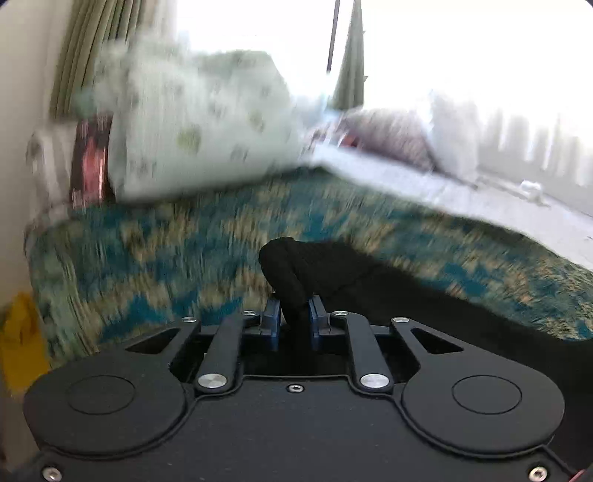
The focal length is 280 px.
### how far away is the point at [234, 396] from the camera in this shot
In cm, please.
5.4

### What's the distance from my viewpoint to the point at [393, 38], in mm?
1342

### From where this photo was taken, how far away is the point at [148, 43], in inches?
14.6

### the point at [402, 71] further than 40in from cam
yes

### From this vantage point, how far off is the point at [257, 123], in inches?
20.0

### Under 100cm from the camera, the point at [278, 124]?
yes

